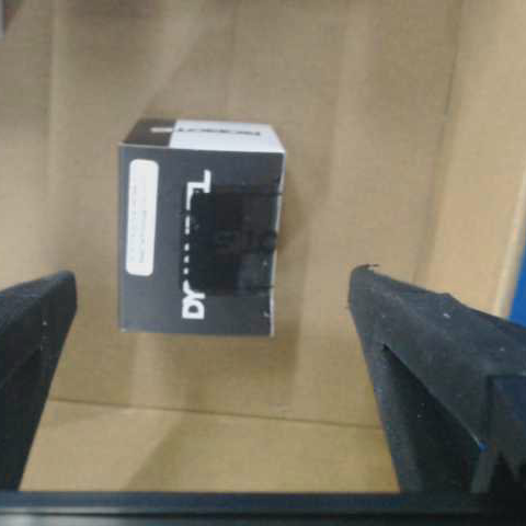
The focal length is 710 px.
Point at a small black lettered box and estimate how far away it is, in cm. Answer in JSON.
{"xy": [202, 181], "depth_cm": 20.4}
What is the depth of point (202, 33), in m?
0.244
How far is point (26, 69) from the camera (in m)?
0.250
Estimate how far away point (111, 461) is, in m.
0.259
